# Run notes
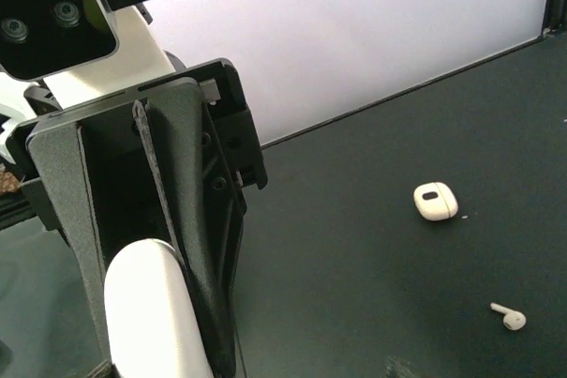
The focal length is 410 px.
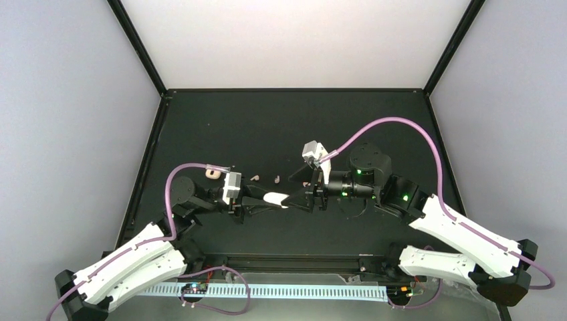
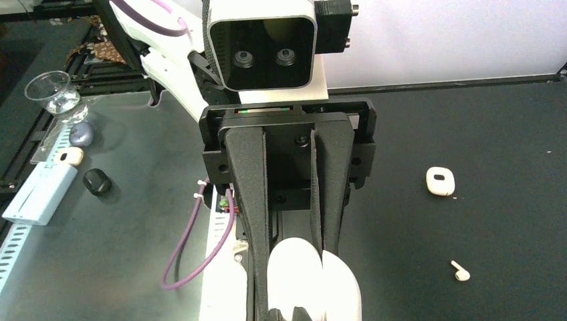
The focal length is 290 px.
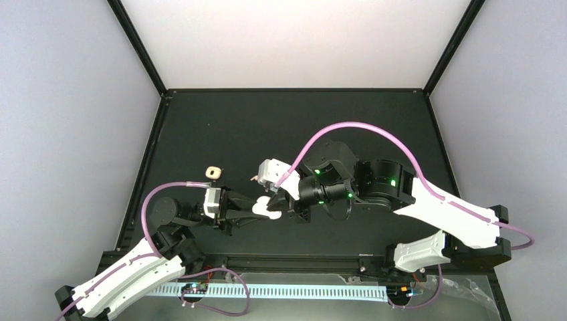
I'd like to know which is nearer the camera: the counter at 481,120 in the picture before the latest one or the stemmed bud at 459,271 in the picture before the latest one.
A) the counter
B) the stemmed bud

B)

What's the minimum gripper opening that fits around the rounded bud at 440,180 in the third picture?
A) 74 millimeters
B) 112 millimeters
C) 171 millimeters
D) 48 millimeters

D)

